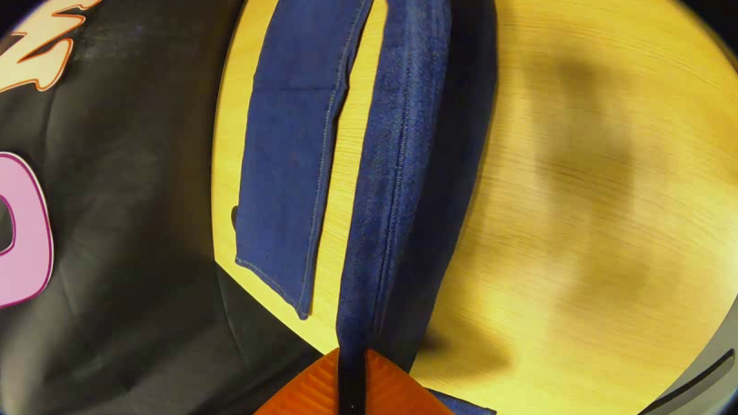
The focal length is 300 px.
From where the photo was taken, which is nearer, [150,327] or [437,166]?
[437,166]

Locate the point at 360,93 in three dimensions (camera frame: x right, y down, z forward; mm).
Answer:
(-8, -132, 274)

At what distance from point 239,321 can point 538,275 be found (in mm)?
717

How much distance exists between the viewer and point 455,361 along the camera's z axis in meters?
0.223

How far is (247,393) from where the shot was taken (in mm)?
590

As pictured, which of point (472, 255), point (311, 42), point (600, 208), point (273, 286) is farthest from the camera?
point (273, 286)

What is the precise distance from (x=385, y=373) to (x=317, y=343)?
0.310 meters

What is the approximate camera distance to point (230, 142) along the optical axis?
46.2cm

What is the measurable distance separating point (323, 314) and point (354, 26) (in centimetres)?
40.1

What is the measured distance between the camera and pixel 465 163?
18.8cm

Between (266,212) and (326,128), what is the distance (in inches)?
6.67

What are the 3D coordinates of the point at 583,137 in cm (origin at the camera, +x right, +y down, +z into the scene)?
(14.1, -5.7, 15.0)

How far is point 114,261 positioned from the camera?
382 mm

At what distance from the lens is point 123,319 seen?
0.396 meters

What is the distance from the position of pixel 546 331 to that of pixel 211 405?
0.810 metres

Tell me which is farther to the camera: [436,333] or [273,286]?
[273,286]

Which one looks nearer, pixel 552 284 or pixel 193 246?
pixel 552 284

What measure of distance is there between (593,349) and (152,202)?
668mm

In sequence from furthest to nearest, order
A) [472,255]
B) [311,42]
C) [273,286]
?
1. [273,286]
2. [311,42]
3. [472,255]

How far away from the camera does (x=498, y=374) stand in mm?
196

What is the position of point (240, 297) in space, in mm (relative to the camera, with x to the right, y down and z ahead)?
(-323, 250, 644)

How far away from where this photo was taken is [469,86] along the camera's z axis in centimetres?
17.6

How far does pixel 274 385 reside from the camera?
0.645 meters
